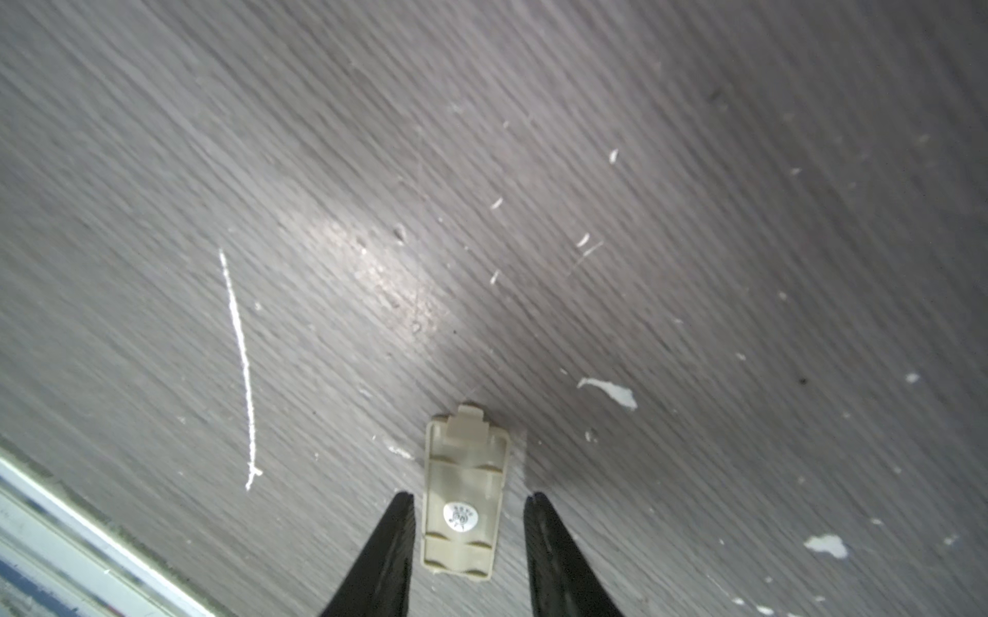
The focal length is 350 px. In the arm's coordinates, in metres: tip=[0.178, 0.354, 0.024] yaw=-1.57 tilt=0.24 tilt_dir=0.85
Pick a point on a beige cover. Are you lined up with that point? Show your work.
Beige cover: at (464, 469)
Going straight down, the gripper lands at: (473, 481)
Gap right in the picture ≈ -0.003 m
Gap up in the picture ≈ 0.004 m
Picture right, in the arm's axes = (cos(yaw), sin(yaw)) = (cos(-1.57), sin(-1.57)) = (0.001, -1.000)
Picture up, in the arm's axes = (-sin(yaw), cos(yaw)) = (1.000, 0.001)
Move = gap right × picture right + gap up × picture up = -0.003 × (0.001, -1.000) + 0.004 × (1.000, 0.001) = (0.004, 0.003) m
Goal = tip + move = (0.178, 0.354) + (0.004, 0.003) = (0.182, 0.357) m
Distance to move = √(0.004² + 0.003²) = 0.005 m
Lined up (within 0.02 m)? 0.005 < 0.02, so yes
